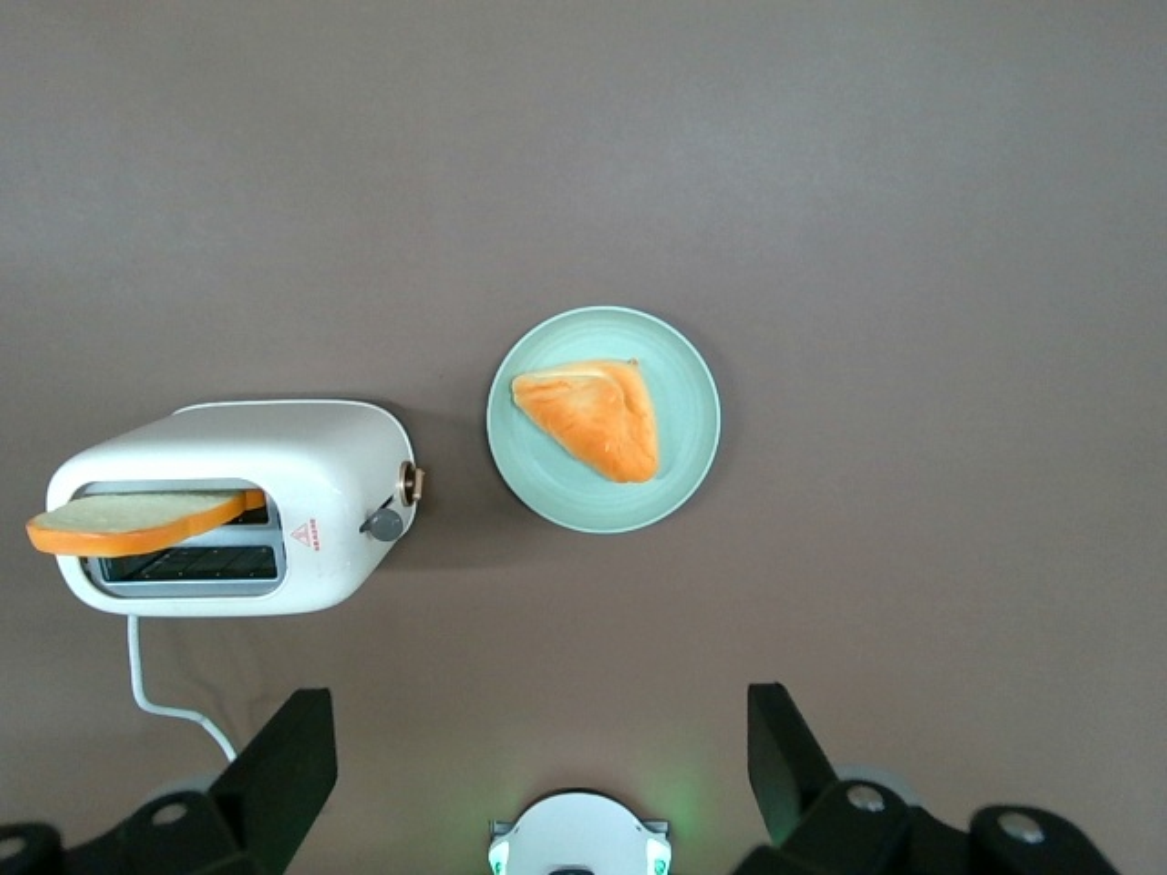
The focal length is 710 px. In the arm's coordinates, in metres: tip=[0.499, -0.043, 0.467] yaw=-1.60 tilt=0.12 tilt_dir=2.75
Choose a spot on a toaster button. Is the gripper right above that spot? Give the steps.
Toaster button: at (383, 525)
Going straight down, the gripper lands at: (604, 375)
Gap right in the image ~ -0.154 m
Gap up in the image ~ -0.089 m
Image right, in the arm's axes = (cos(yaw), sin(yaw)) = (cos(-1.60), sin(-1.60)) = (-0.029, -1.000)
Image up, in the arm's axes = (-sin(yaw), cos(yaw)) = (1.000, -0.029)
Move = gap right * image right + gap up * image up = -0.154 * (-0.029, -1.000) + (-0.089) * (1.000, -0.029) = (-0.085, 0.157) m
Target = tip + move = (0.499, -0.043) + (-0.085, 0.157) = (0.414, 0.114) m
Distance to move = sqrt((-0.085)**2 + 0.157**2) = 0.179 m
Lined up (within 0.02 m)? 0.179 >= 0.02, so no
